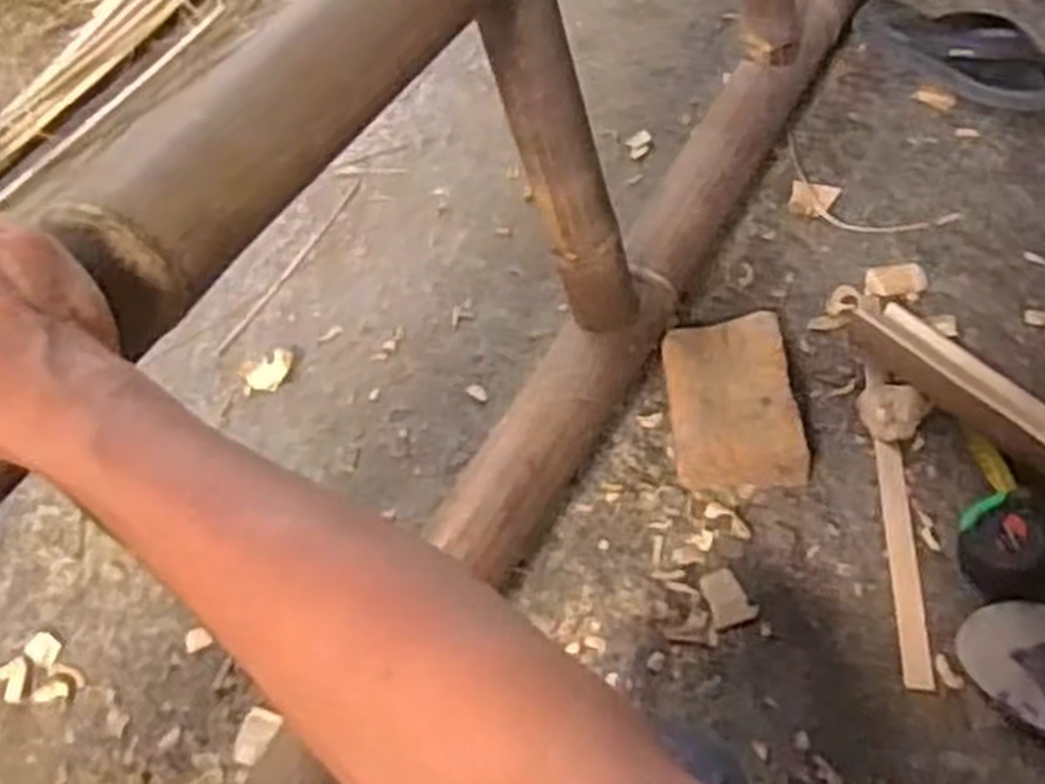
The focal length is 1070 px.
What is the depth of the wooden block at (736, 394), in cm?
98.7
